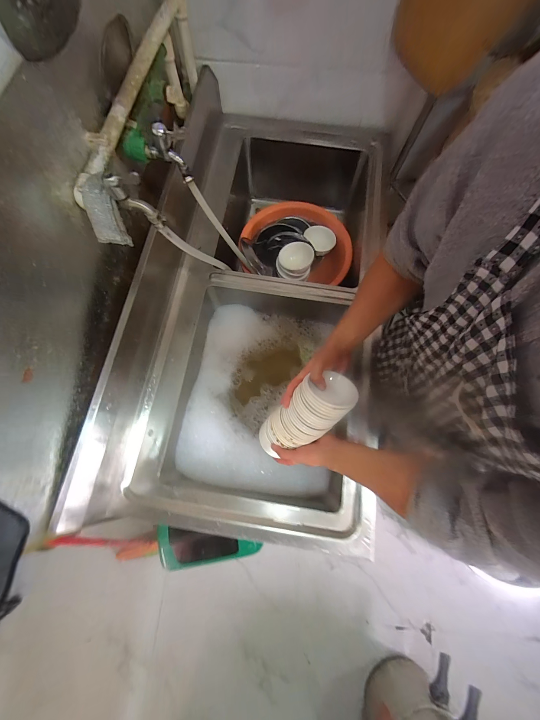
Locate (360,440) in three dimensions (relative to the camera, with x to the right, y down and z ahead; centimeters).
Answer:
(21.4, 19.2, 60.0)

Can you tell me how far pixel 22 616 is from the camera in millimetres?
1048

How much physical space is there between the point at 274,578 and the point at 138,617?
64.6 centimetres

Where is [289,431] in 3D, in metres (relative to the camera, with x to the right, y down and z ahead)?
(0.039, 0.145, 0.514)

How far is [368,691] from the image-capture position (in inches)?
41.36

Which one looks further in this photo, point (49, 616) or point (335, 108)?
point (49, 616)

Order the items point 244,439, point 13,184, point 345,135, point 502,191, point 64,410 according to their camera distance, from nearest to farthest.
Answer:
point 502,191 < point 13,184 < point 64,410 < point 244,439 < point 345,135

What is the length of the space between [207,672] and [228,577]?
342mm

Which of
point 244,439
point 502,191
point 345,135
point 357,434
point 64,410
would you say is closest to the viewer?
point 502,191

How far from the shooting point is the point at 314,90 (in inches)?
29.36

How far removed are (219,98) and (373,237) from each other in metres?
0.620

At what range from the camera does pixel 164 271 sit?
70.0cm

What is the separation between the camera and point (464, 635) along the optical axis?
1.128 metres

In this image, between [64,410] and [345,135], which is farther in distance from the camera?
[345,135]

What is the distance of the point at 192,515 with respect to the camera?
0.536 meters

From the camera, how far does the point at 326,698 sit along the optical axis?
105.6 cm

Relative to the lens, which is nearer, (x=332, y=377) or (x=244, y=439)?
(x=332, y=377)

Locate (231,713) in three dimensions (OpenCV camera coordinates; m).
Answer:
(-0.163, 1.483, 1.060)

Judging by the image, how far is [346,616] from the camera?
3.799 ft

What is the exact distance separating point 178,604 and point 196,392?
3.931 ft

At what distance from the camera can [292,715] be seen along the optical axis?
3.383 feet

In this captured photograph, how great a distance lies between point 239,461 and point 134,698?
1.313 m

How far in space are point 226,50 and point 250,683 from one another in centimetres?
226.9
